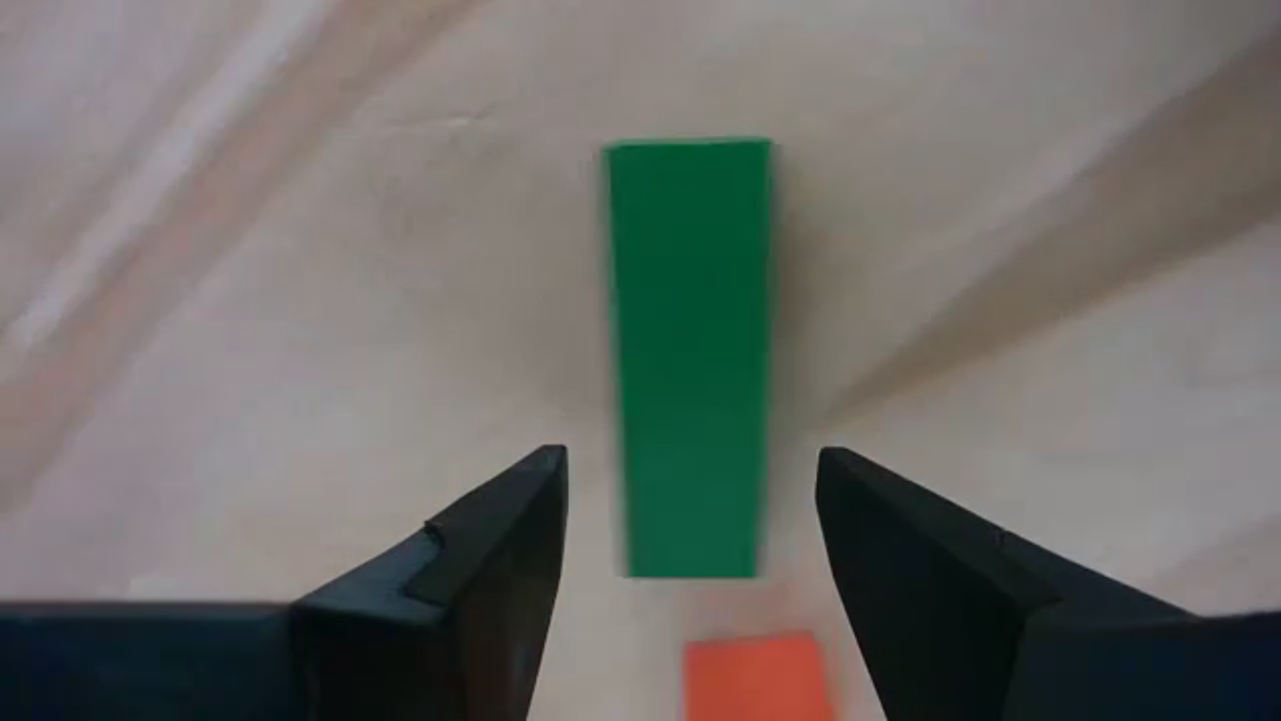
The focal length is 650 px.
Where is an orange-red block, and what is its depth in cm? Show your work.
Position in the image: (753, 677)
Edges: (685, 676), (823, 676)
Span in pixels = 823 − 685 = 138 px
Actual span ≈ 2.8 cm
Depth = focal length × actual span ÷ span in pixels = 650 × 2.8 ÷ 138 = 13.2 cm
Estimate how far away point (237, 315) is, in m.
0.117
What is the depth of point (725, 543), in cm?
11.4
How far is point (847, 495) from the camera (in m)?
0.094
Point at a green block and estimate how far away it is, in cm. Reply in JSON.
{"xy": [687, 183], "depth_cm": 9.5}
